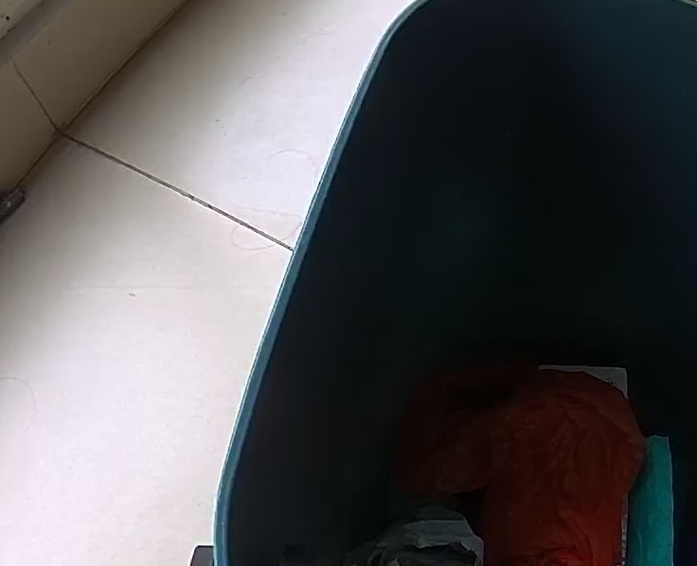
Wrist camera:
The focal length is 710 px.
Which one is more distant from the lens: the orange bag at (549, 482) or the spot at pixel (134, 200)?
The spot at pixel (134, 200).
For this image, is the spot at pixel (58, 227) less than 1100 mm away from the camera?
Yes.
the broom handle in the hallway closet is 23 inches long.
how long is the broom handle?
the broom handle is 23 inches long.
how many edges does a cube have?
a cube has 12 edges.
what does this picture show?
it's a view down into a dark bin standing on a pale tiled floor, with some crumpled rubbish at the bottom.
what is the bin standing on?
the bin is on a pale tiled floor.
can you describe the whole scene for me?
a dark teal bin takes up most of the right side, and its inside is mostly in shadow with a crumpled reddish piece, some whitish scraps and something green at the bottom. to the left is a light tiled floor with a dark grout line and a few stray hairs. the bottom of a wall shows in the top left corner.
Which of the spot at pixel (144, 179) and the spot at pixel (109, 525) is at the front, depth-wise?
The spot at pixel (109, 525).
